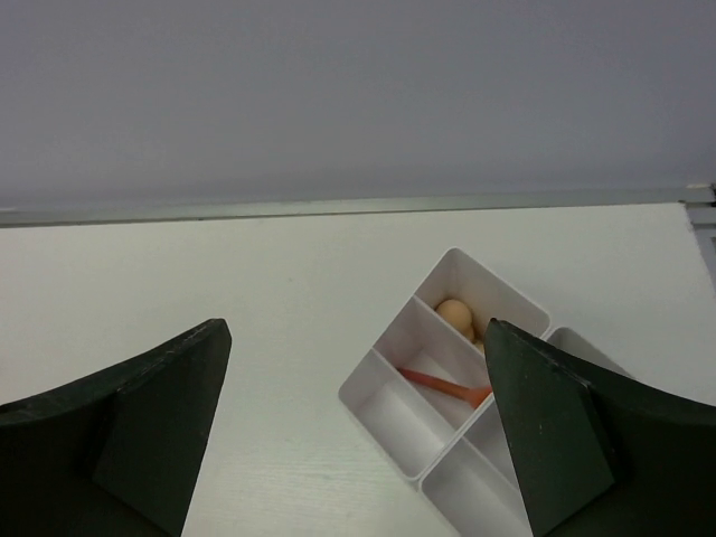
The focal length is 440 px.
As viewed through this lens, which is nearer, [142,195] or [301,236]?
[301,236]

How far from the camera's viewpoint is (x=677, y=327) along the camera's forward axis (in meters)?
0.411

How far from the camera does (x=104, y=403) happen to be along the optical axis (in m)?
0.079

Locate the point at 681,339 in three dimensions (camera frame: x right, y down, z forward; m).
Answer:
(0.304, 0.068, 0.405)

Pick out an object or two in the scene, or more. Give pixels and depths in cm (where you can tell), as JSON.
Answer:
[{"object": "orange pencil", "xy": [442, 384], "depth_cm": 38.2}, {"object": "white tray", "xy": [397, 320], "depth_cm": 35.9}, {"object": "beige sponge", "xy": [453, 316]}]

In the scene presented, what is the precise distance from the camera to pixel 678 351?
15.74 inches

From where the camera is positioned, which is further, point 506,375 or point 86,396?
point 506,375

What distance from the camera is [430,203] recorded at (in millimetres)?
537

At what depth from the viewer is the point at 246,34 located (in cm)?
38.6

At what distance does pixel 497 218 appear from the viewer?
508 millimetres

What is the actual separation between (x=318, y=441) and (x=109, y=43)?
42.0cm

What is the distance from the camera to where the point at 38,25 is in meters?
0.394

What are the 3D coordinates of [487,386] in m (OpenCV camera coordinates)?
(0.104, 0.094, 0.345)

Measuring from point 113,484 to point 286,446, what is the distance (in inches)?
14.18

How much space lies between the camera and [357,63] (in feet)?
1.328

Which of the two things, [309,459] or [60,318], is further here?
[60,318]

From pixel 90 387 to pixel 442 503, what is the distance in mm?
353

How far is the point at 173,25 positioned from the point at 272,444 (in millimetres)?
393
